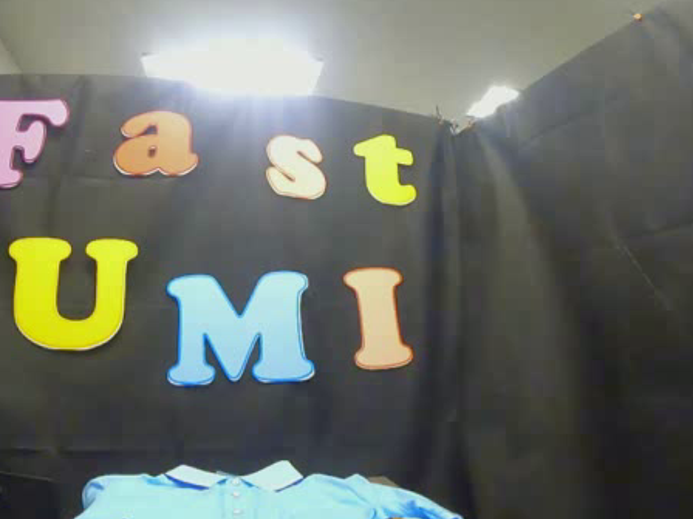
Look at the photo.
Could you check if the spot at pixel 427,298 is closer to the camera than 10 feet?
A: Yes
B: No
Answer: A
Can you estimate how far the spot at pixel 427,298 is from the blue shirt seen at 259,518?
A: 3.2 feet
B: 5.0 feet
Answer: A
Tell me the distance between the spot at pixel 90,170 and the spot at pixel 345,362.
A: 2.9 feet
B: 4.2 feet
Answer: A
